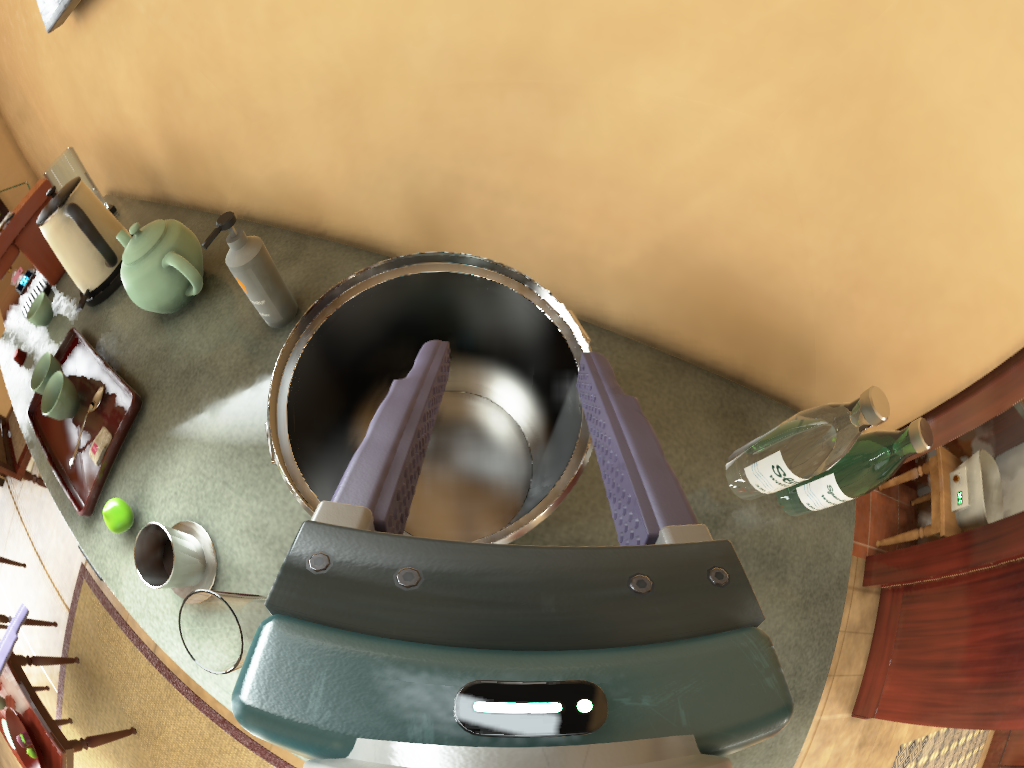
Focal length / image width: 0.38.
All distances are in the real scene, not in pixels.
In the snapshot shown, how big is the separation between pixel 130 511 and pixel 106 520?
0.037 metres

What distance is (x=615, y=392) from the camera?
0.434 ft

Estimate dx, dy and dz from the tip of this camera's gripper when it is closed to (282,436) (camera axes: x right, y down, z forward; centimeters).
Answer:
(-13.0, 3.9, 2.3)

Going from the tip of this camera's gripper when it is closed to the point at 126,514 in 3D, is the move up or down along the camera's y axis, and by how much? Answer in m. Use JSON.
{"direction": "down", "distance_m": 0.162}

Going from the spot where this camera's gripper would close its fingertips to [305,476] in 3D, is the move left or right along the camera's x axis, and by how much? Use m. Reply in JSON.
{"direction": "left", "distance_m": 0.114}

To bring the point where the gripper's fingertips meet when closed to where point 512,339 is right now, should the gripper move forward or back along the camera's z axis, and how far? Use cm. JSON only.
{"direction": "forward", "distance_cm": 12.4}

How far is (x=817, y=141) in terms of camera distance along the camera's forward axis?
179 mm

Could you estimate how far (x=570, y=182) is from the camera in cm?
31.1

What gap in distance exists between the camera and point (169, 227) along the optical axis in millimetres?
362

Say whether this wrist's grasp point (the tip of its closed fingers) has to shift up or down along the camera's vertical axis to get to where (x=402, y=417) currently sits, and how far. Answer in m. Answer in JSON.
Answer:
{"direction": "down", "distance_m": 0.019}

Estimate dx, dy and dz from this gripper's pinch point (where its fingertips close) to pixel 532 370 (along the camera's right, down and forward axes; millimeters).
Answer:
(15, -2, 131)

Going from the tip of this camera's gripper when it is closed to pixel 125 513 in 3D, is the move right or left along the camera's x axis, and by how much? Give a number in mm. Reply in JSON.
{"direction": "left", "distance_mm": 455}

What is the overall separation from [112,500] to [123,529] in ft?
0.121

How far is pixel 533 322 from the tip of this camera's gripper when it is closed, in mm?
96

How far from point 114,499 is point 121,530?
38mm

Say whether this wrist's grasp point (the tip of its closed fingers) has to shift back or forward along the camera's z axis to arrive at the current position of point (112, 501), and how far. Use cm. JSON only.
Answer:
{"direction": "forward", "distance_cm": 9.7}

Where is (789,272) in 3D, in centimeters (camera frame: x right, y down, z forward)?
(25.8, -10.4, 28.5)

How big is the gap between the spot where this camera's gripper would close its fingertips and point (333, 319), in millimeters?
141

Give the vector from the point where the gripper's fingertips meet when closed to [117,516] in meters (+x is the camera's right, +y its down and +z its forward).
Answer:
(-0.459, 0.163, 0.094)

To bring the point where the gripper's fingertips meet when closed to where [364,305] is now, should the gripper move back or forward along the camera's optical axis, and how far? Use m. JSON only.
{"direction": "forward", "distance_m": 0.083}
